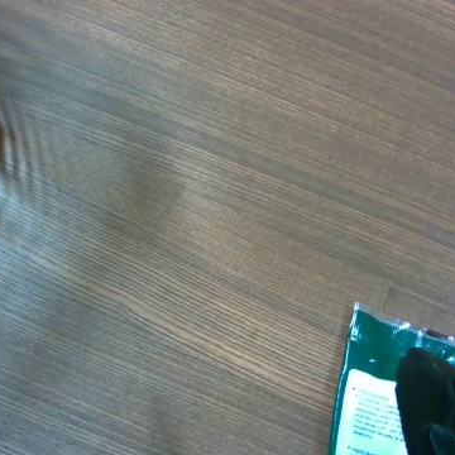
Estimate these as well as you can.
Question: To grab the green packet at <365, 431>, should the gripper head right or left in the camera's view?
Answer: Right.

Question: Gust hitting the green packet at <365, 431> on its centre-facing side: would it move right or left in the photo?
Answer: Right.

